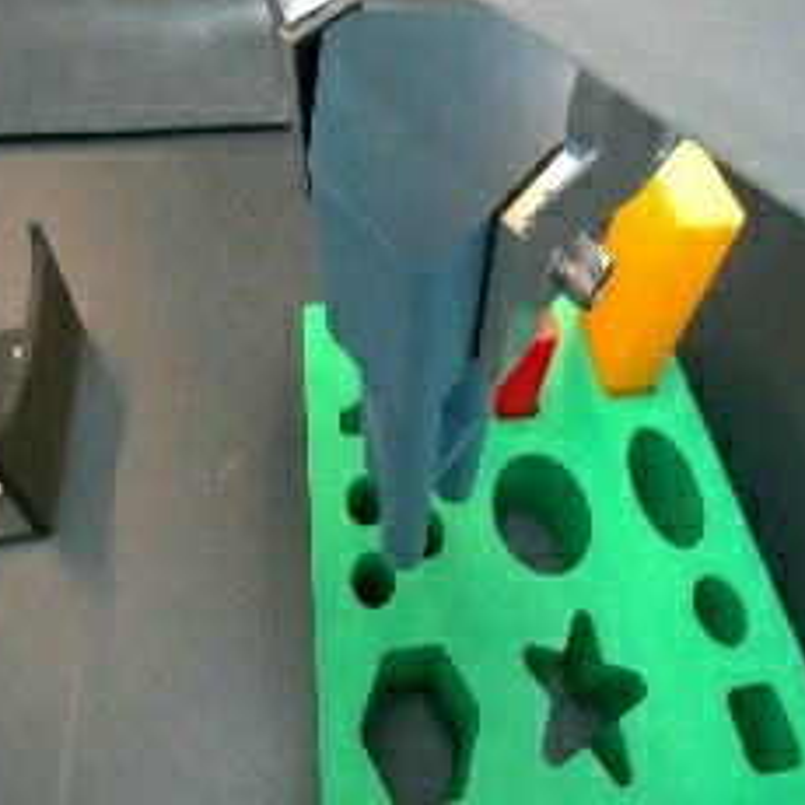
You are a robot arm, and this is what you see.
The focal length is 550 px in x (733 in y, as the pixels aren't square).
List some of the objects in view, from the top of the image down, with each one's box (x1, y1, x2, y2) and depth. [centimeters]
yellow block: [581, 140, 746, 396], 25.8 cm
red block: [494, 312, 560, 420], 29.8 cm

